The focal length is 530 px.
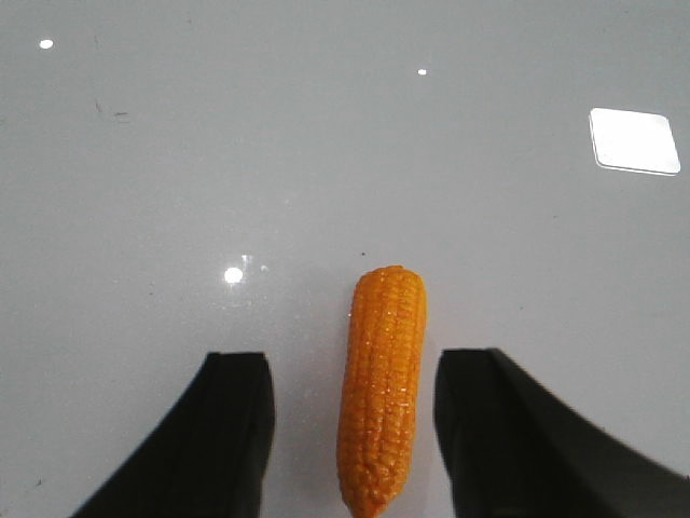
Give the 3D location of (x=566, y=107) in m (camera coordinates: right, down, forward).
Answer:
(0.193, -0.119, 0.459)

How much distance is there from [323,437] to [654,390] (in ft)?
0.649

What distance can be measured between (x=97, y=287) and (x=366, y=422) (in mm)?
198

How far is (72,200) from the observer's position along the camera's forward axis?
0.384 metres

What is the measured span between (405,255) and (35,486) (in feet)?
0.825

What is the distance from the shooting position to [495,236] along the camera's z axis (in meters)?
0.377

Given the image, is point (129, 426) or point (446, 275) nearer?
point (129, 426)

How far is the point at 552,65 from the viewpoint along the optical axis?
492mm

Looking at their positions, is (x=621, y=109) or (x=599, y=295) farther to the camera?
(x=621, y=109)

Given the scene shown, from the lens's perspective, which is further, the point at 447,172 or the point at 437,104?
the point at 437,104

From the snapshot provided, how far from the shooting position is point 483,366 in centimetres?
10.0

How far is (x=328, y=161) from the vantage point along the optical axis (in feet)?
1.361

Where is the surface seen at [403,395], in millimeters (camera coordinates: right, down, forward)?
(31, 75, 268)

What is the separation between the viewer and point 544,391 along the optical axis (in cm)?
8.8

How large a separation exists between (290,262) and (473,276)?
0.407 ft

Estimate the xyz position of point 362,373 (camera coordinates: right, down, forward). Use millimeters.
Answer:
(11, 66, 275)

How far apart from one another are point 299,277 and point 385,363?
0.101m

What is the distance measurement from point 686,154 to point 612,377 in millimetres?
220

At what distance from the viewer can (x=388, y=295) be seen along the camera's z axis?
0.298 meters

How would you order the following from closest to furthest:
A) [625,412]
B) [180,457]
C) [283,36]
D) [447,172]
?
1. [180,457]
2. [625,412]
3. [447,172]
4. [283,36]

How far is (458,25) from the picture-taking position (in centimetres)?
52.4

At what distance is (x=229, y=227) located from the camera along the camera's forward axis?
0.375 meters

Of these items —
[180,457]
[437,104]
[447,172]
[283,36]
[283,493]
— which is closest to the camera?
[180,457]
